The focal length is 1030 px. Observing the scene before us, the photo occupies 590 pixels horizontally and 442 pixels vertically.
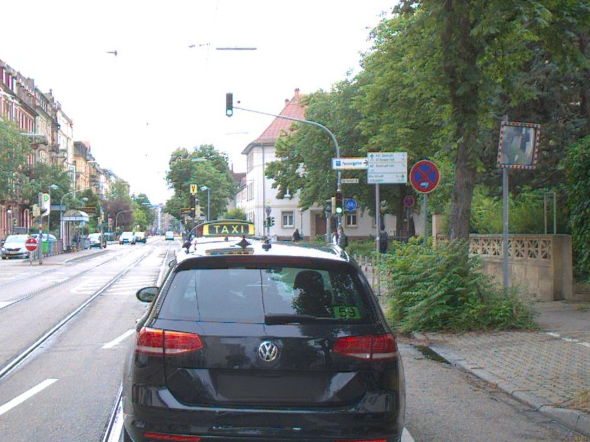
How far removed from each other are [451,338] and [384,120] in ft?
107

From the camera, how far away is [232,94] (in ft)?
125

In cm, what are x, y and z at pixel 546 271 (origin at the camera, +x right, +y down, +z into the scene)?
(569, 110, 2372)

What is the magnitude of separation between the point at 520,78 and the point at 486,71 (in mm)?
1521

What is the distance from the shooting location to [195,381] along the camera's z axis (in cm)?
575

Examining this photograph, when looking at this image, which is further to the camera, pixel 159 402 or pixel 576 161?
pixel 576 161

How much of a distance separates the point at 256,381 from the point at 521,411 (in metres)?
4.57

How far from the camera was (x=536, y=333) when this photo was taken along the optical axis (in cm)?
1629

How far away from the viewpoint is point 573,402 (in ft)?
32.1

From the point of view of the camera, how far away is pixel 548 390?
35.3 feet

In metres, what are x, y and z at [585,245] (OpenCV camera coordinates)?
(5.59, 0.45, 20.22)

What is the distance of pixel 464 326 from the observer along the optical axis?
55.7ft

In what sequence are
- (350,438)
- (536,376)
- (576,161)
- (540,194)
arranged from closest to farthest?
(350,438)
(536,376)
(576,161)
(540,194)

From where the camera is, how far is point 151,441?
18.8 ft

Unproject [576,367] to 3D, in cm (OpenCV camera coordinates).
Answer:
(333, 166, 1243)

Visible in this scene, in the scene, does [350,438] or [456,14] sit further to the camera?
[456,14]

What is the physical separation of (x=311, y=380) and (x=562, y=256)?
1818cm

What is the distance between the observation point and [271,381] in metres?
5.76

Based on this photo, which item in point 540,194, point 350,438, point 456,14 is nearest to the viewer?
point 350,438

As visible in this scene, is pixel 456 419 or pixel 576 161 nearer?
pixel 456 419

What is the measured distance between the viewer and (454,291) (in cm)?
1767

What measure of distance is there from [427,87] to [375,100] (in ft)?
94.9

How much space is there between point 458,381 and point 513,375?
75cm
